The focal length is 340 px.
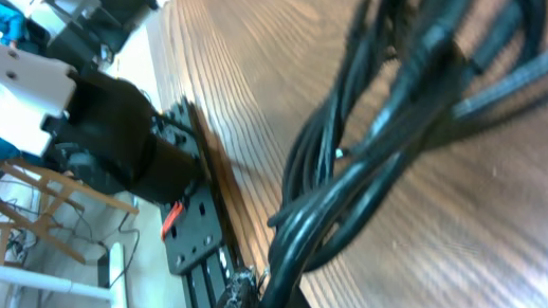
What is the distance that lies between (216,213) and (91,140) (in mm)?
126

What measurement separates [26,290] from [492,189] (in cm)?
280.4

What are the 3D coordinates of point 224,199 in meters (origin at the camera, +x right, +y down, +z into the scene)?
(-0.053, 0.049, 0.366)

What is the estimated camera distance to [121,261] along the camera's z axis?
182.2cm

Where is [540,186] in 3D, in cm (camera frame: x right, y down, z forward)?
(16.6, 2.0, 21.2)

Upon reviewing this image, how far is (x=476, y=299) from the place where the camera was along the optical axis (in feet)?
0.67

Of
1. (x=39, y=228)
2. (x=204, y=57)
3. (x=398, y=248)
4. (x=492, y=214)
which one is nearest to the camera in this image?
(x=492, y=214)

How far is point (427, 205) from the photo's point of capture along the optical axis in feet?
0.80

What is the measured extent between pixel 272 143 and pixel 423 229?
0.18 meters

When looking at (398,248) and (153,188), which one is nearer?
(398,248)

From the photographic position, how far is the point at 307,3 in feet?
1.48

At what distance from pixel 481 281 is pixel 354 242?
0.282ft

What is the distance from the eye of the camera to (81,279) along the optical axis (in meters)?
1.97

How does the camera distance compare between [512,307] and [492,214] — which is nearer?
[512,307]

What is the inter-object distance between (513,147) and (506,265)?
0.08 meters

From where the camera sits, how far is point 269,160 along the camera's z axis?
0.36 meters

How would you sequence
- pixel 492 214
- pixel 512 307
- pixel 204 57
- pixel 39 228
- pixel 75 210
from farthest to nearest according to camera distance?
pixel 75 210
pixel 39 228
pixel 204 57
pixel 492 214
pixel 512 307

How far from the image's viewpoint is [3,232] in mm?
2193

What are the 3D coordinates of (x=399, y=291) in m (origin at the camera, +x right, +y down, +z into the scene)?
(0.085, 0.093, 0.229)

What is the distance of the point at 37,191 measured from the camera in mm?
2460

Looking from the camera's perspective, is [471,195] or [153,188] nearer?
[471,195]

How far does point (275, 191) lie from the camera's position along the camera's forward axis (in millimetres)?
332

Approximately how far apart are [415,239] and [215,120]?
0.29 meters
